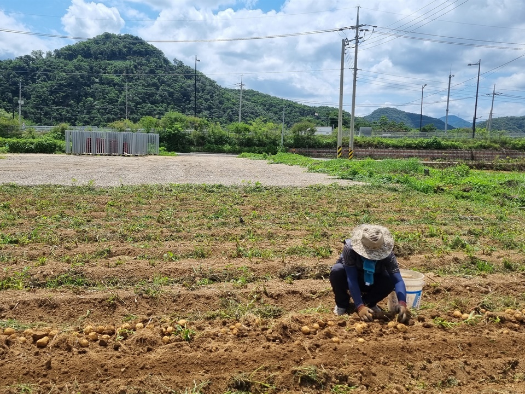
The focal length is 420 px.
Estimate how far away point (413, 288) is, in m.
3.883
